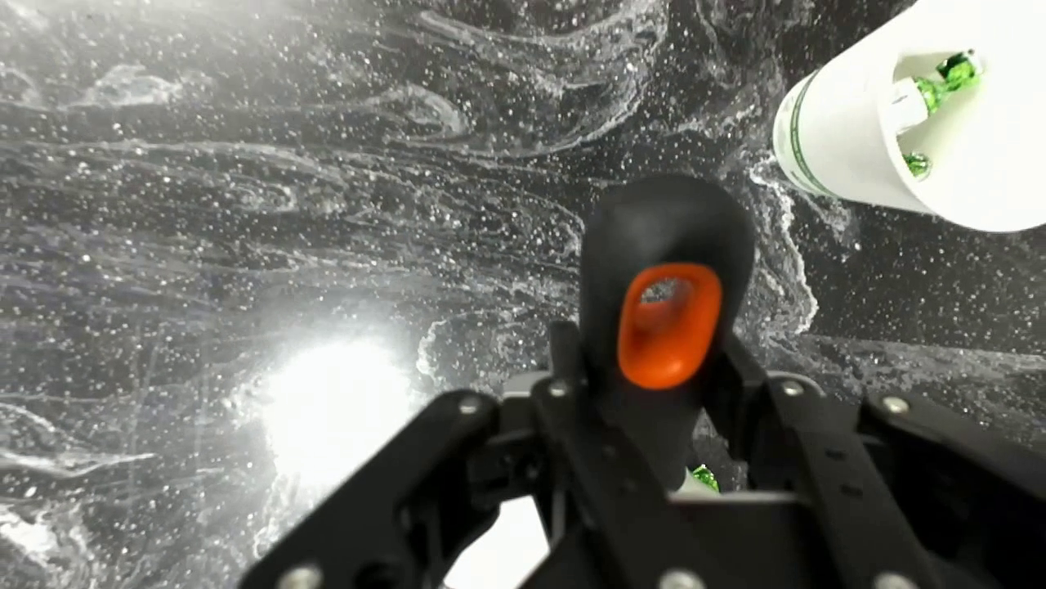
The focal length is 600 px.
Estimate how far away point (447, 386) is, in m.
0.312
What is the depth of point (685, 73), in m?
0.298
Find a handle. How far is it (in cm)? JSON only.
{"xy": [670, 227], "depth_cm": 12.4}
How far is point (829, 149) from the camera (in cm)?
24.7
